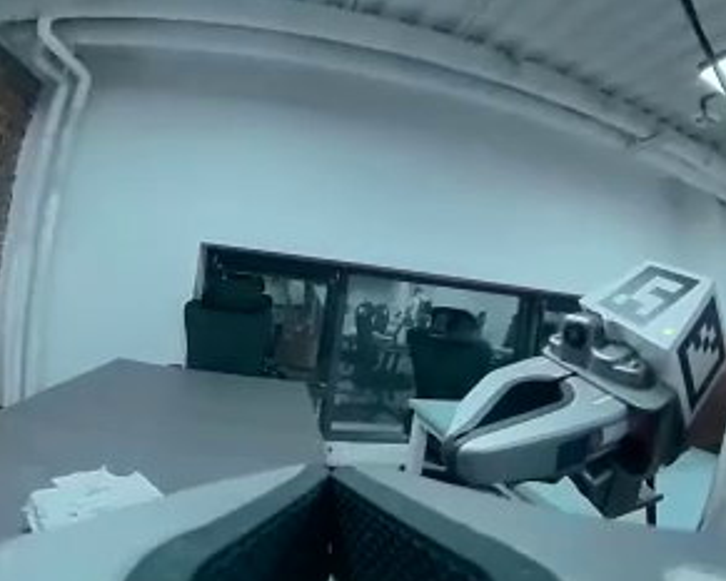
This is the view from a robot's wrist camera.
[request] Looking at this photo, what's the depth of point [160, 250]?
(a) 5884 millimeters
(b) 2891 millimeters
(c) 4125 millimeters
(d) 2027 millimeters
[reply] d
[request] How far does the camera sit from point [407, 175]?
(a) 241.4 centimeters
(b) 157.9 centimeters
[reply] a
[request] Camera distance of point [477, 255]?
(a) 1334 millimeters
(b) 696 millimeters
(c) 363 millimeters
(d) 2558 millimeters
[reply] d
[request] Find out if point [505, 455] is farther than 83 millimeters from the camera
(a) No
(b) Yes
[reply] b
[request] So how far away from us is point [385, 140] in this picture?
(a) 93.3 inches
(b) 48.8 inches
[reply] a
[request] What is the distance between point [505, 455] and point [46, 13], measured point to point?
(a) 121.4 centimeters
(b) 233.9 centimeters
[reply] b
